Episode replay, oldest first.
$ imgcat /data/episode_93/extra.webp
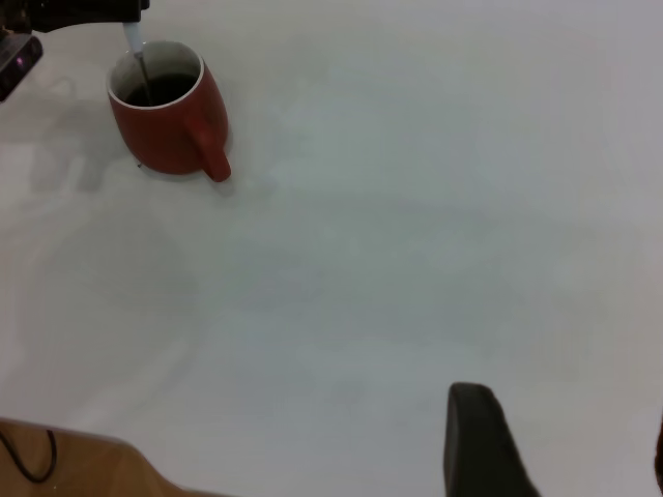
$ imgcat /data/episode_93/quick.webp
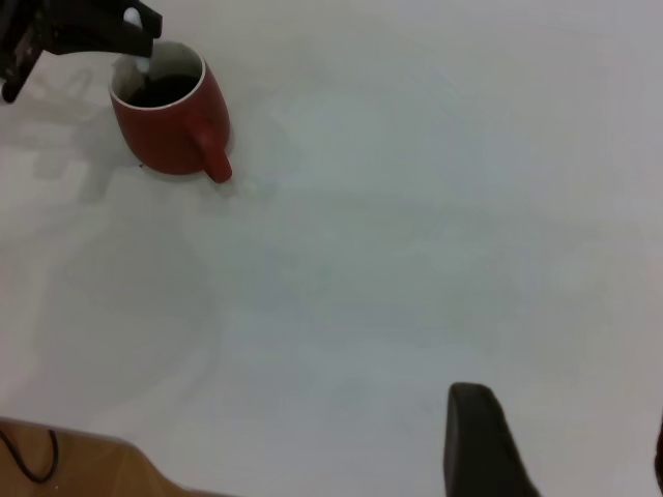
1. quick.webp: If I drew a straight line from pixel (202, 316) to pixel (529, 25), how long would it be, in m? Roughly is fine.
0.46
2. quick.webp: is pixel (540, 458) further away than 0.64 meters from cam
no
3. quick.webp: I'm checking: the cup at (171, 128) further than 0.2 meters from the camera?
yes
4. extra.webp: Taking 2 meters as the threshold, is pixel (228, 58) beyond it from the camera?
no
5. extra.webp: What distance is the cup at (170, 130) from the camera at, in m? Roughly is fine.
0.54
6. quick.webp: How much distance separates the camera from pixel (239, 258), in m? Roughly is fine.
0.55
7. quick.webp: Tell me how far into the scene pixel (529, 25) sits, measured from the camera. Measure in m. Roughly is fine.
0.68
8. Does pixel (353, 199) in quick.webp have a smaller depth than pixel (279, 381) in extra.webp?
no
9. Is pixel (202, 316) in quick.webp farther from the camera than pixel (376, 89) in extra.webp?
no
